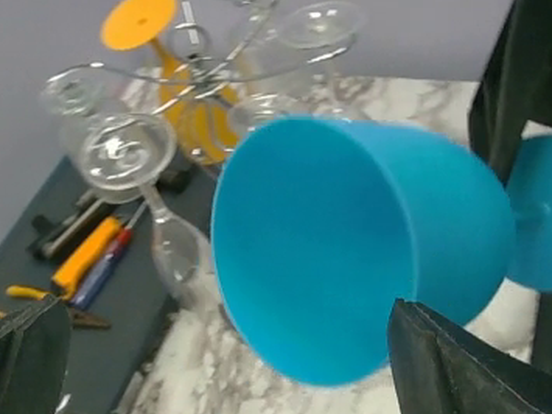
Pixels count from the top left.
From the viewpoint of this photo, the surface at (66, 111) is 49 centimetres away.
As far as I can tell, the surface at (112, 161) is 43 centimetres from the camera.
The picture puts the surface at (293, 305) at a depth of 22 centimetres.
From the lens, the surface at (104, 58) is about 105 centimetres away.
